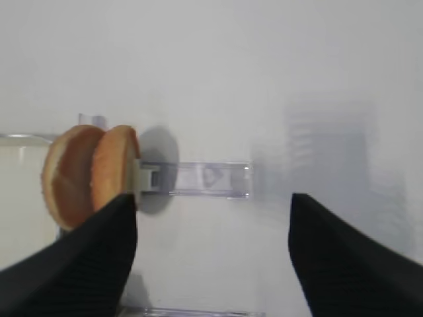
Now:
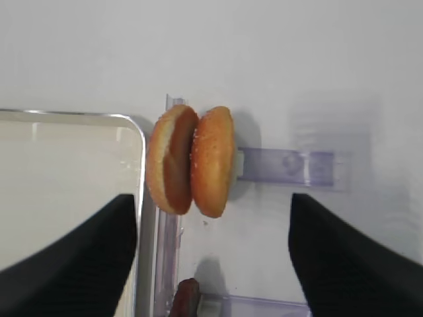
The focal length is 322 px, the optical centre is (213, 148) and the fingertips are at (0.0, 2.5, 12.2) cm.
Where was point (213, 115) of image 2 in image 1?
[109, 134]
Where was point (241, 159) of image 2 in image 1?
[147, 175]
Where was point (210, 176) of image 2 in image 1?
[102, 194]
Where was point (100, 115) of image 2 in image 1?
[5, 135]
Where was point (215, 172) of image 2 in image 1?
[106, 190]
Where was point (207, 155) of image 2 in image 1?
[97, 174]
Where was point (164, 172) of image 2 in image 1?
[55, 192]
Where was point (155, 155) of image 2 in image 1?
[46, 177]
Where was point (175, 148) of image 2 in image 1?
[69, 168]
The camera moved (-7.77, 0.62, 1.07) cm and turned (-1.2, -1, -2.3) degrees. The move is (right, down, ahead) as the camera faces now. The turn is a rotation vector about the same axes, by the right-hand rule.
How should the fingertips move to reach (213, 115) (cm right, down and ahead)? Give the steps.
In image 1: (109, 134)
Lens distortion: small
With the camera's turn undone = (109, 134) rotated by (1.2, 1, 2.3) degrees = (116, 123)
Parallax in x = 116 - 213 = -97 px
Pixels from centre = 116 - 213 = -97 px
Depth = (focal length * move right - pixels from centre * move ahead) / parallax = (322 * (-7.77) - (-97) * 1.07) / (-97) = (-2501.94 - (-103.79)) / (-97) = -2398.15 / (-97) = 24.7 cm
Right of the camera = (x - centre x) * depth / focal length = (213 - 213) * 24.7 / 322 = 0.0 cm
Down from the camera = (y - centre y) * depth / focal length = (115 - 148) * 24.7 / 322 = -2.5 cm
Offset = (right, down, depth) - fingertips = (0.0, -2.5, 24.7) - (0.0, 2.5, 12.2) = (0.0, -5.0, 12.5) cm
Between the fingers? no
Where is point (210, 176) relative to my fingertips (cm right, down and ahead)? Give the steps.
In image 1: (102, 194)
Lens distortion: small
With the camera's turn undone = (102, 194) rotated by (1.2, 1, 2.3) degrees = (107, 183)
Parallax in x = 107 - 210 = -103 px
Pixels from centre = 107 - 213 = -106 px
Depth = (focal length * move right - pixels from centre * move ahead) / parallax = (322 * (-7.77) - (-106) * 1.07) / (-103) = (-2501.94 - (-113.42)) / (-103) = -2388.52 / (-103) = 23.2 cm
Right of the camera = (x - centre x) * depth / focal length = (210 - 213) * 23.2 / 322 = -0.2 cm
Down from the camera = (y - centre y) * depth / focal length = (176 - 148) * 23.2 / 322 = 2.0 cm
Offset = (right, down, depth) - fingertips = (-0.2, 2.0, 23.2) - (0.0, 2.5, 12.2) = (-0.2, -0.5, 11.0) cm
Between the fingers? no
